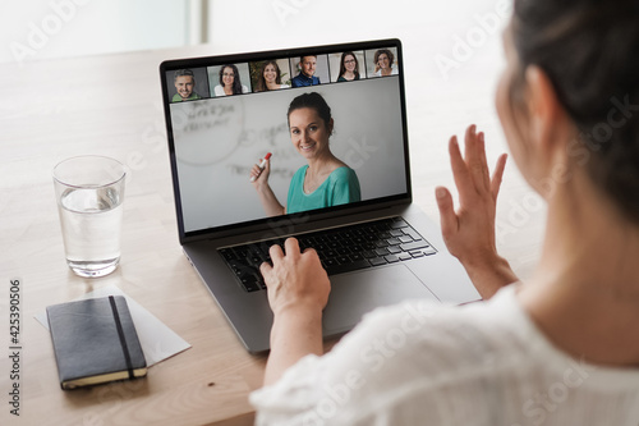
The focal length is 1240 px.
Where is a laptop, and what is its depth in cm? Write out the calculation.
Position in the image: (341, 219)
Endpoints: (193, 58), (454, 303)
Size in pixels = √((454 − 193)² + (303 − 58)²) = 358 px
Real size ≈ 44.7 cm
Distance from the camera = focal length × real size ÷ size in pixels = 1240 × 44.7 ÷ 358 = 154.8 cm
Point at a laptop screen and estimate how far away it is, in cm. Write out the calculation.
Position in the image: (288, 127)
Endpoints: (170, 152), (403, 114)
Size in pixels = √((403 − 170)² + (152 − 114)²) = 236 px
Real size ≈ 29.6 cm
Distance from the camera = focal length × real size ÷ size in pixels = 1240 × 29.6 ÷ 236 = 155.5 cm
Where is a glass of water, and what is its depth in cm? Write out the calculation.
Position in the image: (91, 213)
Endpoints: (87, 155), (93, 276)
Size in pixels = √((93 − 87)² + (276 − 155)²) = 121 px
Real size ≈ 14.6 cm
Distance from the camera = focal length × real size ÷ size in pixels = 1240 × 14.6 ÷ 121 = 149.6 cm
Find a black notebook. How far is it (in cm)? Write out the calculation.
Position in the image: (95, 342)
Endpoints: (46, 308), (145, 375)
Size in pixels = √((145 − 46)² + (375 − 308)²) = 120 px
Real size ≈ 13.0 cm
Distance from the camera = focal length × real size ÷ size in pixels = 1240 × 13.0 ÷ 120 = 134.3 cm
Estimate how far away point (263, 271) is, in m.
1.474
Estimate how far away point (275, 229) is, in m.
1.575
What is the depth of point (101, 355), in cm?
134.2
